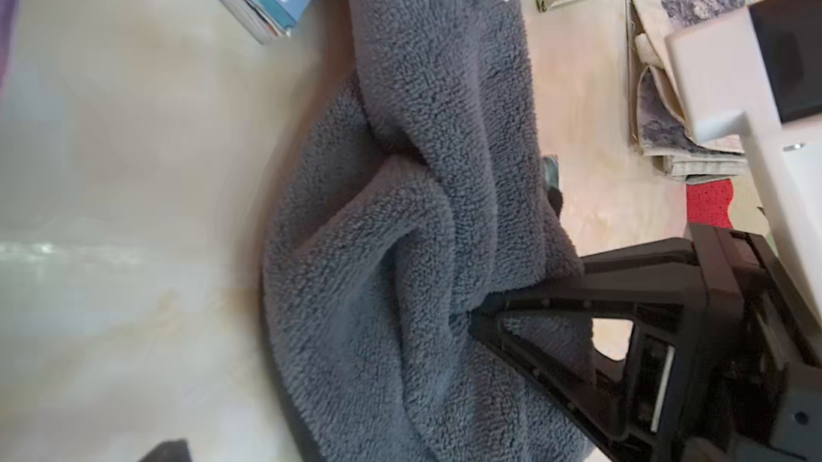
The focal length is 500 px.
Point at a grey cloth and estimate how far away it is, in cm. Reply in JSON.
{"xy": [412, 225], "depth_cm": 14.3}
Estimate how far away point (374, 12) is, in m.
0.148
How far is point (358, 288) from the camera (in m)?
0.147
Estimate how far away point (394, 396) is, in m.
0.161
